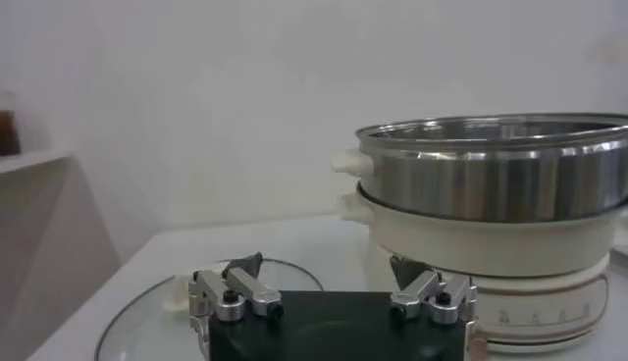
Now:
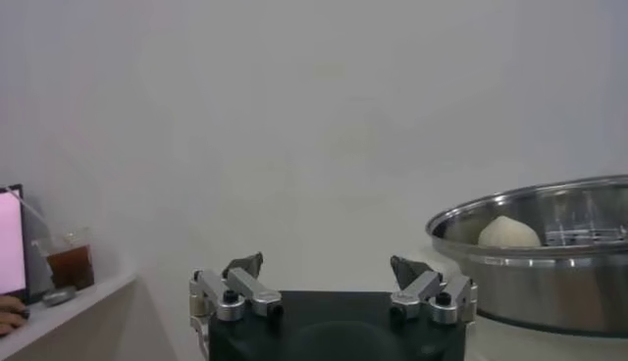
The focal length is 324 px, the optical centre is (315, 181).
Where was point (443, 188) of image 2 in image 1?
[389, 115]
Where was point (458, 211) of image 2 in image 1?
[392, 128]
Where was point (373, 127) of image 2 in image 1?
[334, 39]
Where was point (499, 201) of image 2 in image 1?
[431, 126]
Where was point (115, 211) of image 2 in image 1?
[46, 81]
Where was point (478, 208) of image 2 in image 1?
[411, 129]
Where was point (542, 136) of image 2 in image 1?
[490, 81]
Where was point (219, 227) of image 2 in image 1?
[162, 116]
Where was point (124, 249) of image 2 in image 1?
[56, 124]
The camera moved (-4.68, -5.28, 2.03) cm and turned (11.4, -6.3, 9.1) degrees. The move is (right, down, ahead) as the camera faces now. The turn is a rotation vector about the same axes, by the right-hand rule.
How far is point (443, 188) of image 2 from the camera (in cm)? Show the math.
In image 1: (389, 115)
Lens distortion: small
Without the rotation = (389, 115) rotated by (-11.4, 6.3, -9.1) degrees = (419, 165)
Parallax in x = 419 − 443 = -24 px
Pixels from centre = 419 − 315 = 104 px
Depth = (focal length × move right − pixels from centre × move ahead) ÷ parallax = (324 × (-4.68) − 104 × 2.03) ÷ (-24) = (-1516.32 − 211.12) ÷ (-24) = -1727.44 ÷ (-24) = 72.0 cm
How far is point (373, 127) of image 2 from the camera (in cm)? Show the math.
In image 1: (334, 39)
Lens distortion: small
Without the rotation = (334, 39) rotated by (-11.4, 6.3, -9.1) degrees = (351, 106)
Parallax in x = 351 − 373 = -22 px
Pixels from centre = 351 − 315 = 36 px
Depth = (focal length × move right − pixels from centre × move ahead) ÷ parallax = (324 × (-4.68) − 36 × 2.03) ÷ (-22) = (-1516.32 − 73.08) ÷ (-22) = -1589.4 ÷ (-22) = 72.2 cm
